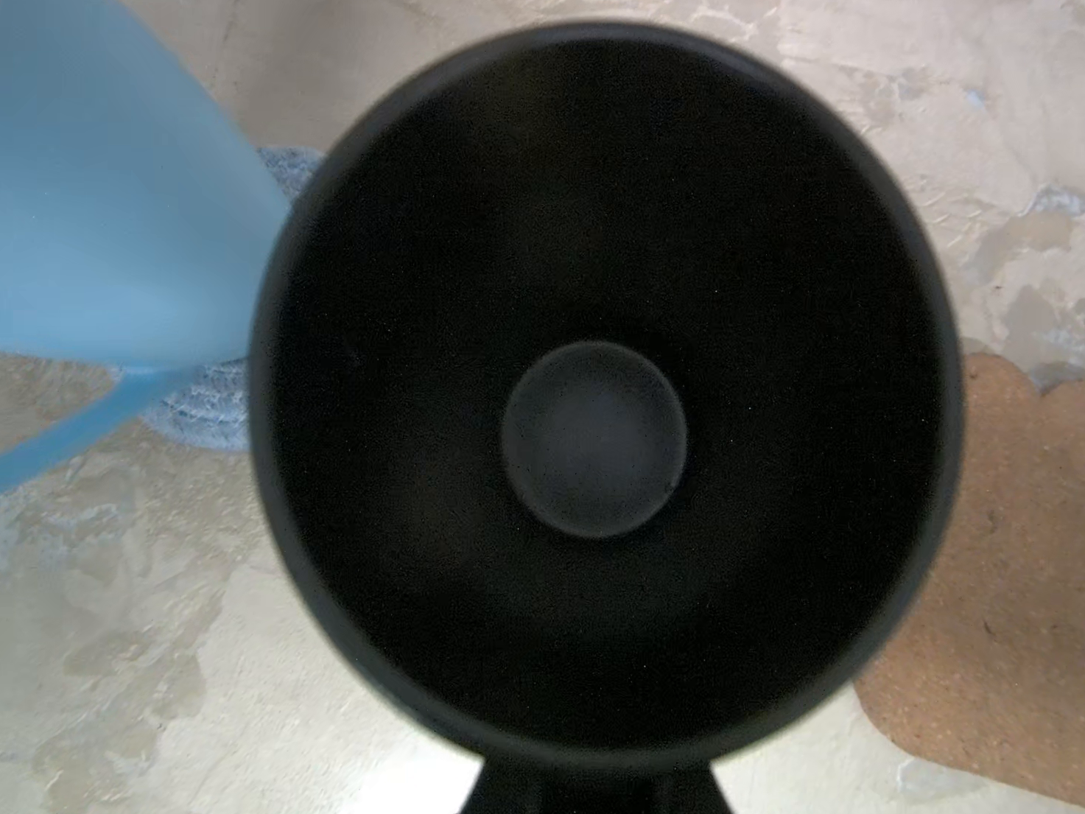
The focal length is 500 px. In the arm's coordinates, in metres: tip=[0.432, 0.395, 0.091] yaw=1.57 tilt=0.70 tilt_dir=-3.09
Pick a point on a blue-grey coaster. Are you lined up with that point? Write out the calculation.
Blue-grey coaster: pixel (202, 415)
Going straight down, the gripper lands at: (588, 676)
Gap right in the picture ≈ -0.135 m
Gap up in the picture ≈ 0.059 m
Picture right, in the arm's axes = (cos(yaw), sin(yaw)) = (cos(1.57), sin(1.57)) = (0.001, 1.000)
Picture up, in the arm's axes = (-sin(yaw), cos(yaw)) = (-1.000, 0.001)
Move = gap right × picture right + gap up × picture up = -0.135 × (0.001, 1.000) + 0.059 × (-1.000, 0.001) = (-0.059, -0.135) m
Target = tip + move = (0.432, 0.395) + (-0.059, -0.135) = (0.373, 0.260) m
Length of the move = √((-0.059)² + (-0.135)²) = 0.147 m
Lined up (within 0.02 m)? 0.147 ≥ 0.02, so no
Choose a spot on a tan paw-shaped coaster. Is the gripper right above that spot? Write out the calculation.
Tan paw-shaped coaster: pixel (1071, 593)
Going straight down, the gripper lands at: (588, 676)
Gap right in the picture ≈ 0.147 m
Gap up in the picture ≈ 0.005 m
Picture right, in the arm's axes = (cos(yaw), sin(yaw)) = (cos(1.57), sin(1.57)) = (0.001, 1.000)
Picture up, in the arm's axes = (-sin(yaw), cos(yaw)) = (-1.000, 0.001)
Move = gap right × picture right + gap up × picture up = 0.147 × (0.001, 1.000) + 0.005 × (-1.000, 0.001) = (-0.005, 0.147) m
Target = tip + move = (0.432, 0.395) + (-0.005, 0.147) = (0.427, 0.542) m
Length of the move = √((-0.005)² + 0.147²) = 0.147 m
Lined up (within 0.02 m)? 0.147 ≥ 0.02, so no
